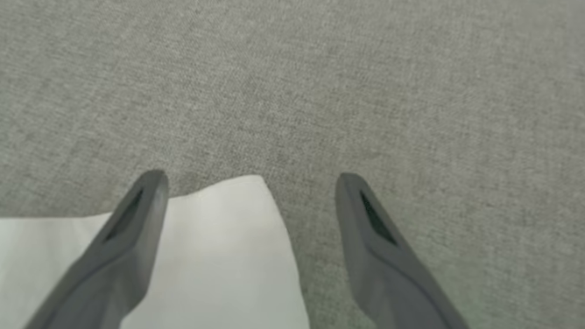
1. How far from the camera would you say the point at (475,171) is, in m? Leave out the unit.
0.123
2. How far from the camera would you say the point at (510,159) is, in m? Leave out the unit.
0.124
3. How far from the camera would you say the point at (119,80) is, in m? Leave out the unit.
0.140
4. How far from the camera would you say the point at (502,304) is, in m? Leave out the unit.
0.109
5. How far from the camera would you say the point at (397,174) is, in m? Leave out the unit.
0.123
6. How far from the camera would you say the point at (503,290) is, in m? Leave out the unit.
0.110
